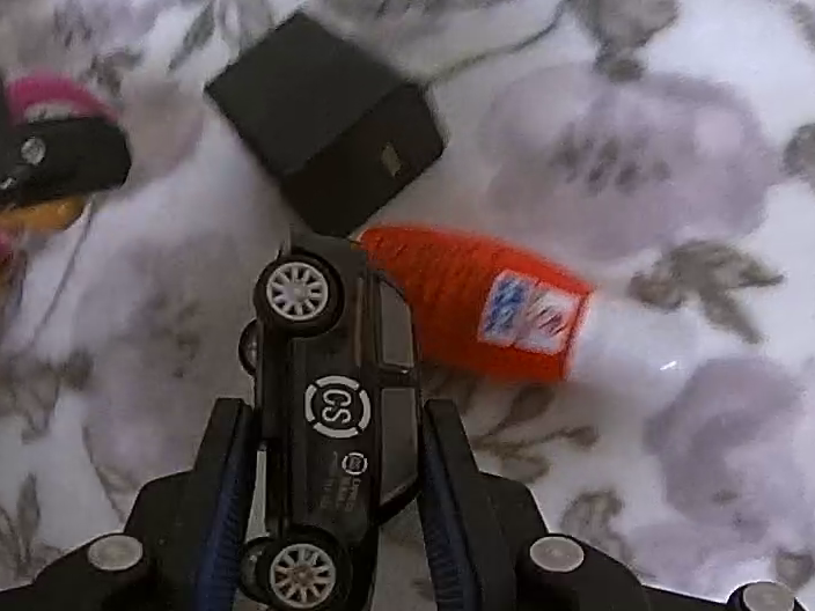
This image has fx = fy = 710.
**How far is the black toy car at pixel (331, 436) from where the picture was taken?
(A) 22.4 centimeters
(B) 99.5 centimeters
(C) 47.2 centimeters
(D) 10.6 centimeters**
(D) 10.6 centimeters

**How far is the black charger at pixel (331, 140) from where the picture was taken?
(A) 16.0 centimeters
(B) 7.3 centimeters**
(A) 16.0 centimeters

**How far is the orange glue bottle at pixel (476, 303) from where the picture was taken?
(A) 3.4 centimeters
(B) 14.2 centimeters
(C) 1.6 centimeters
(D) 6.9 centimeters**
(B) 14.2 centimeters

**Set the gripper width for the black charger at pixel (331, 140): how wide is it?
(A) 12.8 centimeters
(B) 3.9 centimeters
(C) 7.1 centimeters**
(B) 3.9 centimeters

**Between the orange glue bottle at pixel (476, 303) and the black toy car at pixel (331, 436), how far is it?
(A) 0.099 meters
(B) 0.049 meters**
(B) 0.049 meters

